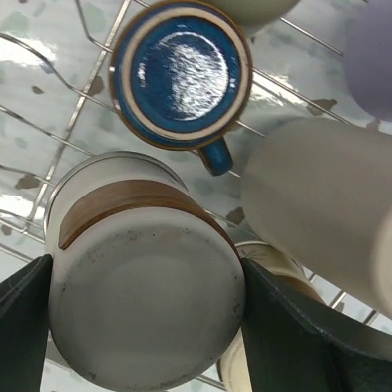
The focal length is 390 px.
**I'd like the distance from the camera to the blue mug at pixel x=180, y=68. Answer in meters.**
Somewhere near 0.154 m.

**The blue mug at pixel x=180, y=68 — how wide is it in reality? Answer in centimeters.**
Close to 5.7 cm.

